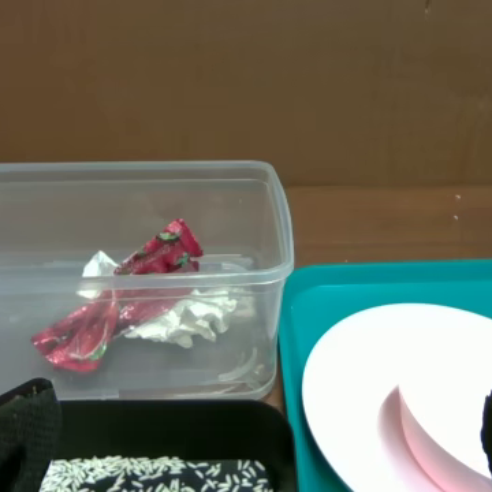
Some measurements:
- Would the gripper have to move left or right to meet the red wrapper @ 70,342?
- Left.
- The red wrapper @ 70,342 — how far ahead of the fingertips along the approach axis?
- 140 millimetres.
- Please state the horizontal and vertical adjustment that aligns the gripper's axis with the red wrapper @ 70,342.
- Left 120 millimetres and down 94 millimetres.
